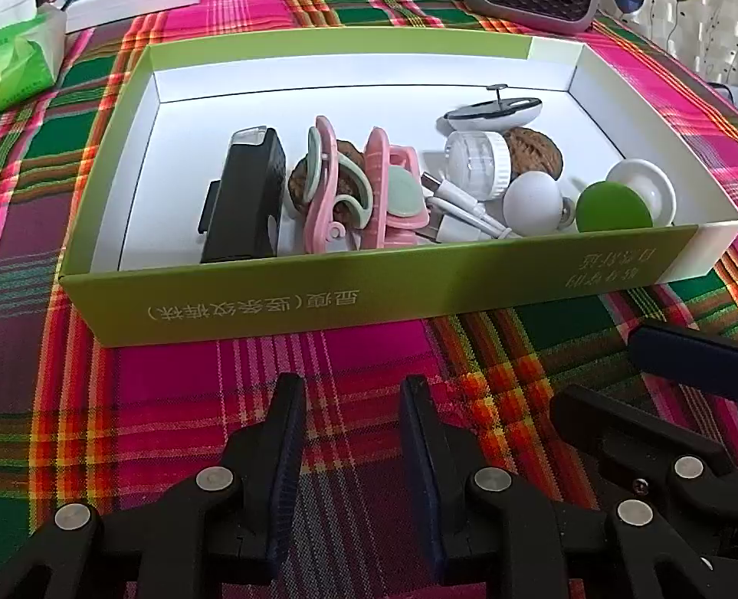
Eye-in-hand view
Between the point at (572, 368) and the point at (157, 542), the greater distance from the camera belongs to the point at (572, 368).
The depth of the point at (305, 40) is twenty centimetres.
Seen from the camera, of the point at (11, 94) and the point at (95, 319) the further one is the point at (11, 94).
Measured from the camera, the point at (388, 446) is twelve centimetres away.
